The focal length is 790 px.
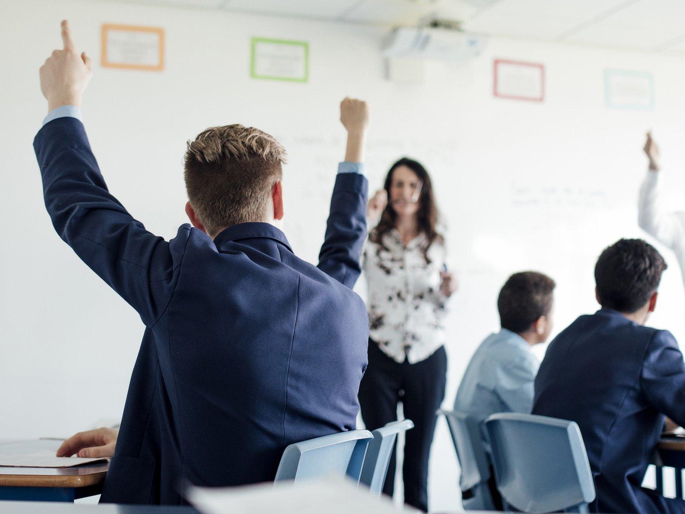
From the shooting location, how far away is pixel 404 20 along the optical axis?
13.7 feet

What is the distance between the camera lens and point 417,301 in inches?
134

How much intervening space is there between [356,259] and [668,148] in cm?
372

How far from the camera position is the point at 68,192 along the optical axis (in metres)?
1.28

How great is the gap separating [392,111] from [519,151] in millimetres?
775

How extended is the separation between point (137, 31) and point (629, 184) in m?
2.84

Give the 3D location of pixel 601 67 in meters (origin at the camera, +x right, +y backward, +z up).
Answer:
(1.52, -4.59, 1.11)

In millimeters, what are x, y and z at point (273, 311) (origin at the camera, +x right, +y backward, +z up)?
(-107, -1244, -84)

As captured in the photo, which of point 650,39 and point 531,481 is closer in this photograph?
point 531,481

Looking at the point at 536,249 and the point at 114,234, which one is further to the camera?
the point at 536,249

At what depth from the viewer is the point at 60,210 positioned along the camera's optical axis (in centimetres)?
128

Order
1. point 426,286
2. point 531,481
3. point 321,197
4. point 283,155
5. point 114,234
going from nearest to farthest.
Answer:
point 114,234 → point 283,155 → point 531,481 → point 426,286 → point 321,197

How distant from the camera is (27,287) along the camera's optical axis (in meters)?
3.75

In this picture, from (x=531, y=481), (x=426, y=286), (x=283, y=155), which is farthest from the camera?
(x=426, y=286)

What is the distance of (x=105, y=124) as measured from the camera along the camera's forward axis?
3.85m

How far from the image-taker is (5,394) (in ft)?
12.1

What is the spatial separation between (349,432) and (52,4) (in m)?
3.25

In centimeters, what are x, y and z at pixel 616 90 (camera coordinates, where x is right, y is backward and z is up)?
(162, -461, 98)

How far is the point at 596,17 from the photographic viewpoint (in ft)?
13.5

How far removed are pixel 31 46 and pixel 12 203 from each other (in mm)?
743

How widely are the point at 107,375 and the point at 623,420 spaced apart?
2602mm

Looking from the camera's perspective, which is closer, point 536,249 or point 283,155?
point 283,155

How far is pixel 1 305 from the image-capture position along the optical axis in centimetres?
372
